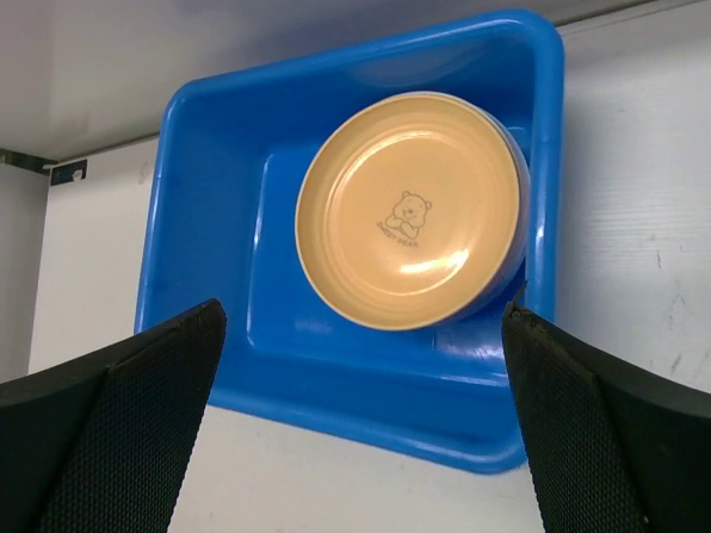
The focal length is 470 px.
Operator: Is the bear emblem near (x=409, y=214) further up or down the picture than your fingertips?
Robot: The bear emblem near (x=409, y=214) is further up in the picture.
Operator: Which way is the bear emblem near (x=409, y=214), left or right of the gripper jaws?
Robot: Right, I think.
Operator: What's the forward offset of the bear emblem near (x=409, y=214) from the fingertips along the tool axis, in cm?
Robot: About 20.2 centimetres, forward only.
